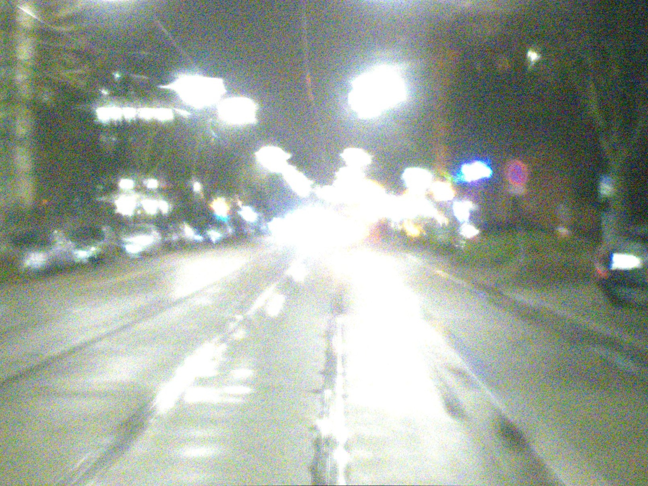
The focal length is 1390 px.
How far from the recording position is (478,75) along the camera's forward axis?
62856 millimetres

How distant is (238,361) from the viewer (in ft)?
49.1

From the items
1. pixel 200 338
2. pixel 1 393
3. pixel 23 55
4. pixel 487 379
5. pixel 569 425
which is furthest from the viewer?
pixel 23 55

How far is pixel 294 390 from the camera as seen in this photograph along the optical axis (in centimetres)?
1214

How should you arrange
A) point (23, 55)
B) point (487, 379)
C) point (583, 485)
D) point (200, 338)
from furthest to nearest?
point (23, 55)
point (200, 338)
point (487, 379)
point (583, 485)

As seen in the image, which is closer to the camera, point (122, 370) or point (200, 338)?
point (122, 370)

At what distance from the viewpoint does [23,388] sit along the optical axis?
1220cm

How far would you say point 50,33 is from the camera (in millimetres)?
38981

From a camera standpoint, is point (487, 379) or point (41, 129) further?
point (41, 129)

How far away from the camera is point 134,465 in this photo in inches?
333

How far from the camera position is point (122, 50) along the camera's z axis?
48.6 m

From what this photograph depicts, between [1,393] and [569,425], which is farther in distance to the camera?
[1,393]

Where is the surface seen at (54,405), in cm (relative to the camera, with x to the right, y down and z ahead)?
(-219, 131, 1129)

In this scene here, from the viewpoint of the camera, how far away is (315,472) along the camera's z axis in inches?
326

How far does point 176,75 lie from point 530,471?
171ft

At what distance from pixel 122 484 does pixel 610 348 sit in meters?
10.5

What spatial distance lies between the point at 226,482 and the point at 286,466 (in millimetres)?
660

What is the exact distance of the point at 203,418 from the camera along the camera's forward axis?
34.0ft

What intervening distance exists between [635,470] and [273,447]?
2346 millimetres

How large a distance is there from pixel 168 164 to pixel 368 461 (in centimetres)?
6173

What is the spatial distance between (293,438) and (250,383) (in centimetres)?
318

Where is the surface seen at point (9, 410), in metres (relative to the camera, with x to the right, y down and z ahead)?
(-2.43, 1.29, 10.81)

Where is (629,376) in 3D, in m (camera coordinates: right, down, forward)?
(3.05, 1.32, 13.79)
